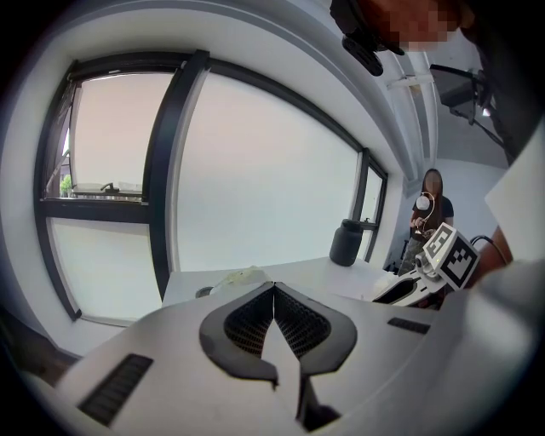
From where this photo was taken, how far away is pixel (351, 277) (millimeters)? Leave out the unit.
466
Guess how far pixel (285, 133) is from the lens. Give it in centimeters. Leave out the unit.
75.5
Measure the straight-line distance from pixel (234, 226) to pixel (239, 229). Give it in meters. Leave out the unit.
0.035
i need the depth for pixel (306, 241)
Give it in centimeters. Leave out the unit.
104.6
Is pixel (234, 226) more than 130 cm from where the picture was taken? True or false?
false
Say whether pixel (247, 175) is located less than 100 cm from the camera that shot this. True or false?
true
